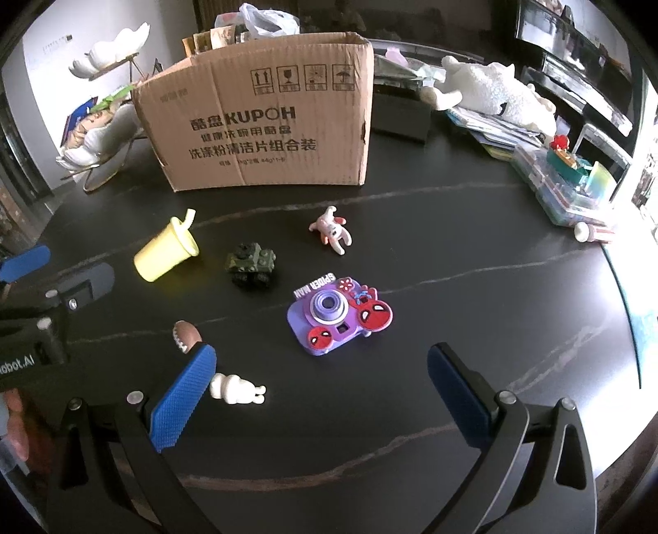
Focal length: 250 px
Q: What's the depth to pixel column 123, row 318? Answer in inches.
A: It's 7.2 in away.
Q: depth from camera for pixel column 492, row 294
Answer in inches.
A: I'd estimate 7.1 in.
Q: 4 in: is pixel column 149, row 351 farther than that from the camera? Answer yes or no.
A: Yes
Q: please estimate depth for pixel column 425, row 413
Answer in inches.
A: 5.4 in, roughly.
Q: depth from camera for pixel column 181, row 112
Answer in inches.
A: Estimated at 7.0 in.
Q: Report the point-to-point distance between pixel column 149, row 351 and pixel column 492, row 294. Answer in inches.
A: The distance is about 11.6 in.
Q: Which is farther away in this picture, pixel column 487, row 161 or pixel column 116, row 370?
A: Probably pixel column 487, row 161.
